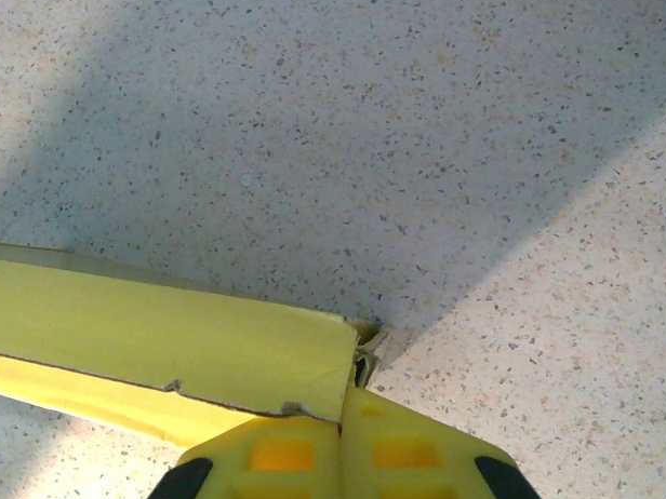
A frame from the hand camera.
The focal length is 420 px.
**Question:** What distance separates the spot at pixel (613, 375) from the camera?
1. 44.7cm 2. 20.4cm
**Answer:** 2.

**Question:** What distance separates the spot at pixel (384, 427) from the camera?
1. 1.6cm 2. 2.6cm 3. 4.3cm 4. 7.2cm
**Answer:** 4.

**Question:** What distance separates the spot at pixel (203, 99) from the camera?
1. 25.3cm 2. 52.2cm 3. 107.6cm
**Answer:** 1.

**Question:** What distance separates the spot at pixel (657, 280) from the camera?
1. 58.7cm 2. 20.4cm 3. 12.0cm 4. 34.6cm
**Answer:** 2.

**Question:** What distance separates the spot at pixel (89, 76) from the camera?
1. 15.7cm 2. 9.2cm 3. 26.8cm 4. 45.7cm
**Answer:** 3.

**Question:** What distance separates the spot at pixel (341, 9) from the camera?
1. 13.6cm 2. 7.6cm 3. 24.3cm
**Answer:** 3.

